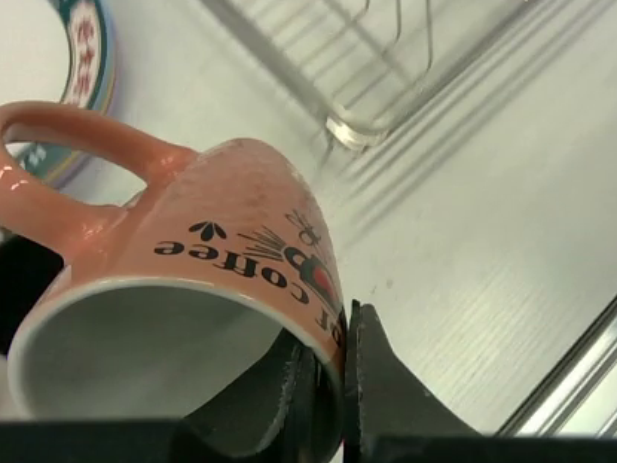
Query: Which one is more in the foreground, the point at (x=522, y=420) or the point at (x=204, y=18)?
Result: The point at (x=522, y=420), by the look of it.
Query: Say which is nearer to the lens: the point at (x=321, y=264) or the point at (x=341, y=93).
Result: The point at (x=321, y=264) is closer.
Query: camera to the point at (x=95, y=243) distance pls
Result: That's 11.7 cm.
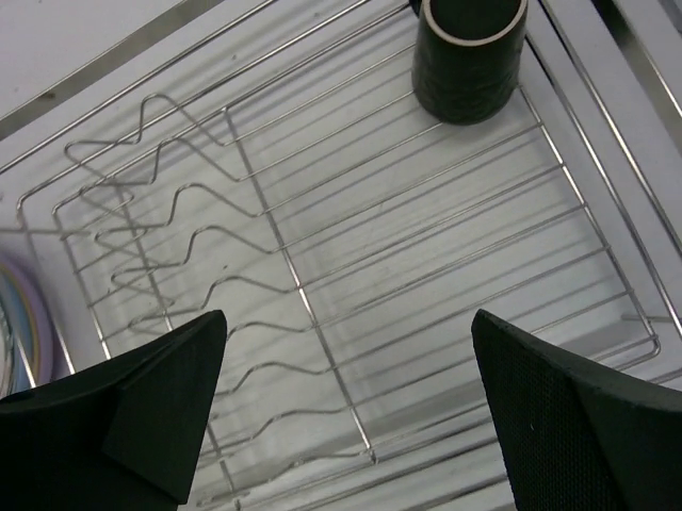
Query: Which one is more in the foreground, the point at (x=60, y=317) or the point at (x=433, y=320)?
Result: The point at (x=433, y=320), by the look of it.
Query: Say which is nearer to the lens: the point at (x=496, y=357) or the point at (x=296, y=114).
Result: The point at (x=496, y=357) is closer.
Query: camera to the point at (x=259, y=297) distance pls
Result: That's 32.7 cm.
